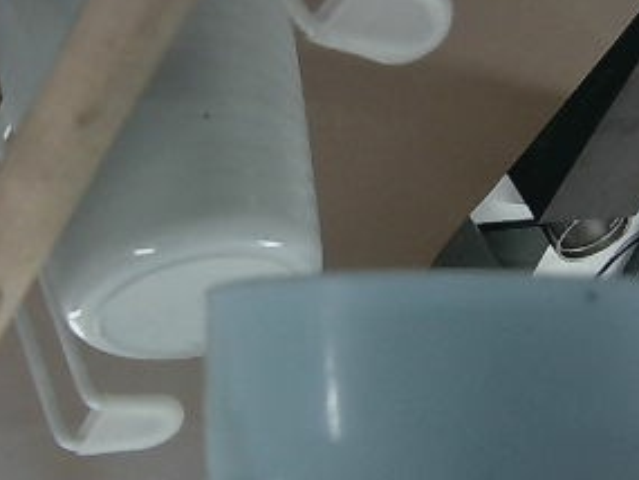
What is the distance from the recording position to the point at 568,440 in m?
0.099

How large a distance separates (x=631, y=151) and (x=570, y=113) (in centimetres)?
4.9

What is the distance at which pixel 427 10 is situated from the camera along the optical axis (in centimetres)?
18.2

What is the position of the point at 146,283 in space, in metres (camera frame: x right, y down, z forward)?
(-0.034, 0.008, 0.209)

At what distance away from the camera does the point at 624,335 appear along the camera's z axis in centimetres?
10.0

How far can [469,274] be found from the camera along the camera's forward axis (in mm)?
99

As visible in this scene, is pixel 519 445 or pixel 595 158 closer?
pixel 519 445

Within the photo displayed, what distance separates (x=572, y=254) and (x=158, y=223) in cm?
53.8

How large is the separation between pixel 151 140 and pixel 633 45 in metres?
0.390

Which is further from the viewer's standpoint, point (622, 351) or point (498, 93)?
point (498, 93)

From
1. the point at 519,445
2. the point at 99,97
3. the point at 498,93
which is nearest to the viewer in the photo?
the point at 519,445

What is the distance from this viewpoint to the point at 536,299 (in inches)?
3.89

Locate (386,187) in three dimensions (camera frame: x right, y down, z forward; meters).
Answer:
(0.032, -0.025, 0.485)

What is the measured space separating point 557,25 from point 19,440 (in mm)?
337

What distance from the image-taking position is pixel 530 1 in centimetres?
42.0

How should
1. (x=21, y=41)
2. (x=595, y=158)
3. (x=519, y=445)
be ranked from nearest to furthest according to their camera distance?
(x=519, y=445)
(x=21, y=41)
(x=595, y=158)

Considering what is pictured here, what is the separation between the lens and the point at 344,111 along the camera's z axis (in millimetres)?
434

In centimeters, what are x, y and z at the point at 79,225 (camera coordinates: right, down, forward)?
(-4.7, -0.3, 20.9)

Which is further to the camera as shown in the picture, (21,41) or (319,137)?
(319,137)

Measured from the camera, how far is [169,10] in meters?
0.142

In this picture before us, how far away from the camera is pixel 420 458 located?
100 millimetres

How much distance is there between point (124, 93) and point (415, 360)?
0.233 ft
